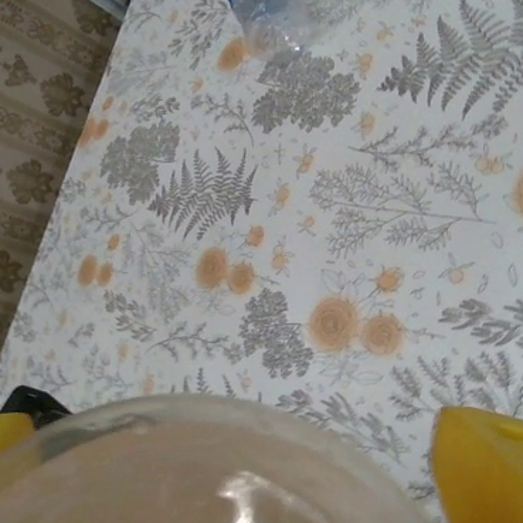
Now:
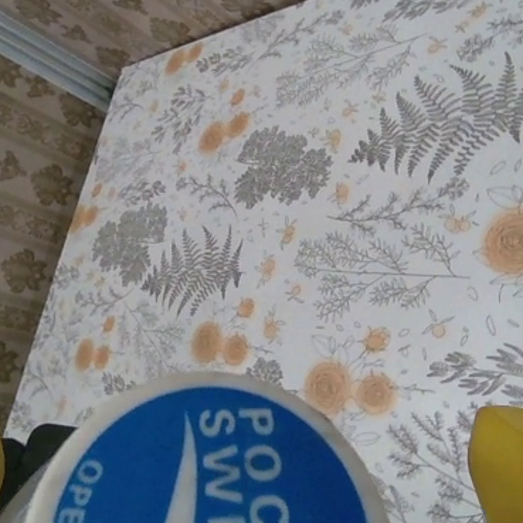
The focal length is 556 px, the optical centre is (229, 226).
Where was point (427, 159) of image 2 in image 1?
[464, 92]
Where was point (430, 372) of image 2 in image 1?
[442, 317]
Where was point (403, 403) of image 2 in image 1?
[410, 346]
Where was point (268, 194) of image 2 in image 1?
[288, 119]
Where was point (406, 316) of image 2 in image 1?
[422, 258]
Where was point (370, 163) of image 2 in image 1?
[401, 93]
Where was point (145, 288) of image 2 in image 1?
[152, 208]
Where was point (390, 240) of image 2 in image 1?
[414, 177]
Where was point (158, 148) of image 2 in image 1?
[174, 62]
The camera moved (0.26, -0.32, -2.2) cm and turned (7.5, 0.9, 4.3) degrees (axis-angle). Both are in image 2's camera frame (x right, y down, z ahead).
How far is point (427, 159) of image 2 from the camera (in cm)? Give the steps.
Same point in image 1: (464, 92)
Lens distortion: small
Without the rotation = (464, 92) rotated by (-7.5, -0.9, -4.3) degrees = (441, 151)
Parallax in x = 441 - 427 = 14 px
Pixels from centre = 441 - 229 = 212 px
Depth = (focal length * move right - pixels from centre * move ahead) / parallax = (556 * 0.26 - 212 * (-2.2)) / 14 = (144.56 - (-466.4)) / 14 = 610.96 / 14 = 43.6 cm
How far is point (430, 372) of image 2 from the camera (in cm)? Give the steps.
Same point in image 1: (442, 317)
Lens distortion: small
Without the rotation = (442, 317) rotated by (-7.5, -0.9, -4.3) degrees = (447, 376)
Parallax in x = 447 - 430 = 17 px
Pixels from centre = 447 - 229 = 218 px
Depth = (focal length * move right - pixels from centre * move ahead) / parallax = (556 * 0.26 - 218 * (-2.2)) / 17 = (144.56 - (-479.6)) / 17 = 624.16 / 17 = 36.7 cm
